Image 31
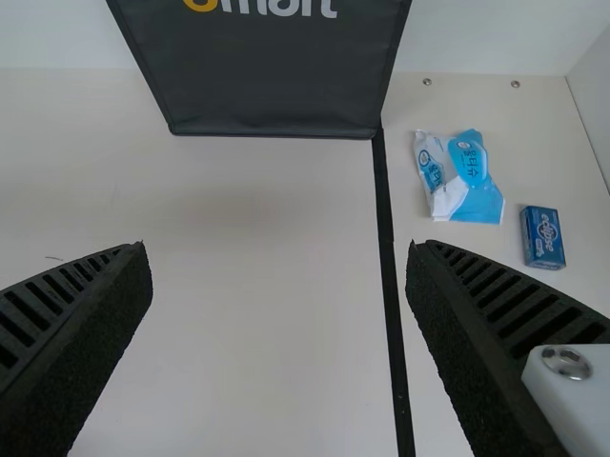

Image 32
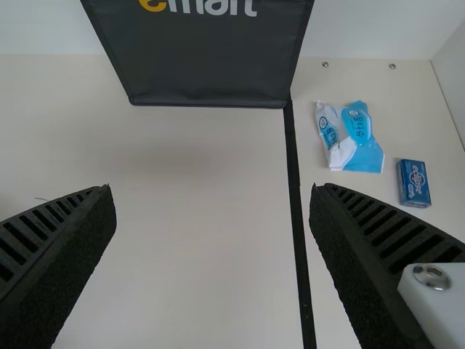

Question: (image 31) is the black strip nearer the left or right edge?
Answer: Right.

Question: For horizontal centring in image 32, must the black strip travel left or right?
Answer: Left.

